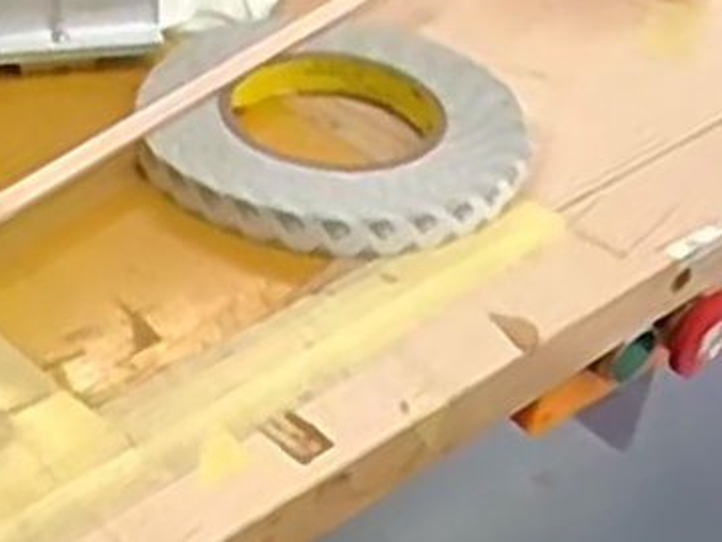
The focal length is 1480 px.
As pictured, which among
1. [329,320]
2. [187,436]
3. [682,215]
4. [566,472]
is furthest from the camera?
[566,472]

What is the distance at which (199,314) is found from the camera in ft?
1.553

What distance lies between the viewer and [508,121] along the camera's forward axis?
557 millimetres

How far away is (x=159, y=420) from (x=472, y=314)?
0.117 meters

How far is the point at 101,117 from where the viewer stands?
1.808 ft

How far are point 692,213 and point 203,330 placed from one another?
201 millimetres

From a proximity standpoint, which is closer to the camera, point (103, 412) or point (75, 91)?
point (103, 412)

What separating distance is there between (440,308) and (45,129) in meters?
0.165

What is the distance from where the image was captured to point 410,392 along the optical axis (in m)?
0.463

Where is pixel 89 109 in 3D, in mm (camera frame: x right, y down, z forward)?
(-102, -61, 554)

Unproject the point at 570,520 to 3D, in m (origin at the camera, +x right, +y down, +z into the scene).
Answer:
(0.227, 0.271, 1.627)

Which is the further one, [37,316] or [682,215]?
[682,215]

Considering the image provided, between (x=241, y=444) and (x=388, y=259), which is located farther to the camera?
(x=388, y=259)

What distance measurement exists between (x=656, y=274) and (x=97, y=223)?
0.198 meters

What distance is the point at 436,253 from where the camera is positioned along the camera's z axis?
50.7 centimetres

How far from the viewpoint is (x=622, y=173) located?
0.567 m

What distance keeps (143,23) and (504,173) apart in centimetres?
16.2

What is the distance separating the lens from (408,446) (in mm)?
457

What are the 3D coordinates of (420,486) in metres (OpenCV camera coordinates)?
(0.060, 0.221, 1.526)

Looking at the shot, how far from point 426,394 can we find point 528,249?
0.281ft

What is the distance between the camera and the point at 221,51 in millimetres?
586

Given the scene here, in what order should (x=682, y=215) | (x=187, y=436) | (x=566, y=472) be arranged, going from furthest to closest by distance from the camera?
(x=566, y=472) > (x=682, y=215) > (x=187, y=436)

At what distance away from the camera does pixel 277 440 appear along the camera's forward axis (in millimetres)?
440
